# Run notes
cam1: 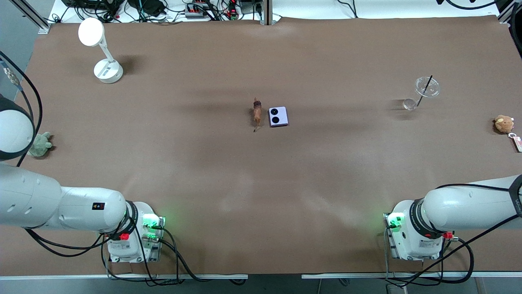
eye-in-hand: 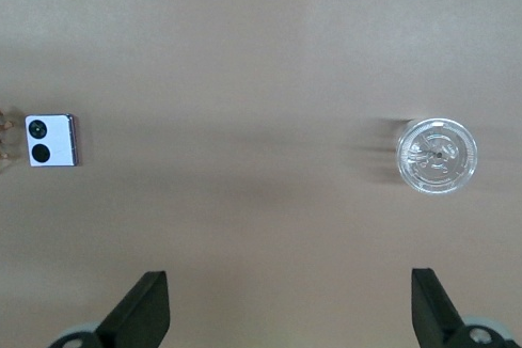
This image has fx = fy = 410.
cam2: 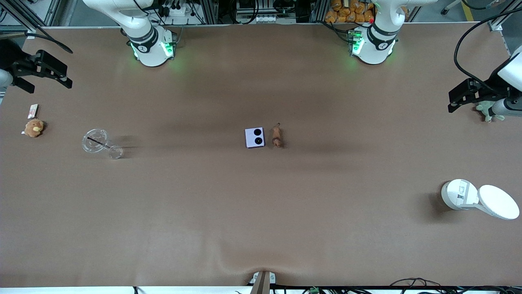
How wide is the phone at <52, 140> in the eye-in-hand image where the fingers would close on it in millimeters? It measures about 81 millimetres.
